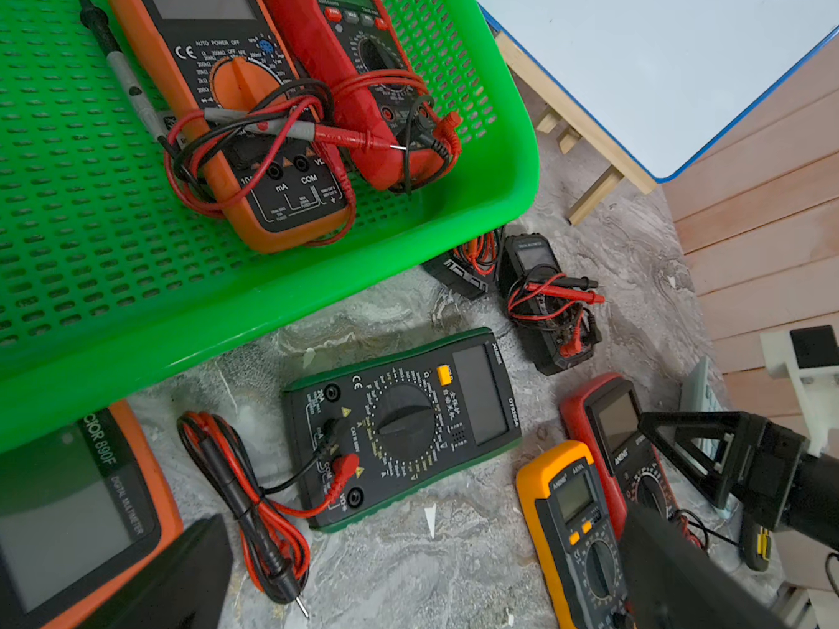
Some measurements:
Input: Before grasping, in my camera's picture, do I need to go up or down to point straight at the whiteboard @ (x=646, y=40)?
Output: up
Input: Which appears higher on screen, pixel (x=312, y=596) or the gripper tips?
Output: the gripper tips
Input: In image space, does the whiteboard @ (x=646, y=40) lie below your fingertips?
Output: no
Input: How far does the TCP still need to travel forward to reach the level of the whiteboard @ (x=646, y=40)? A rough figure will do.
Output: approximately 34cm
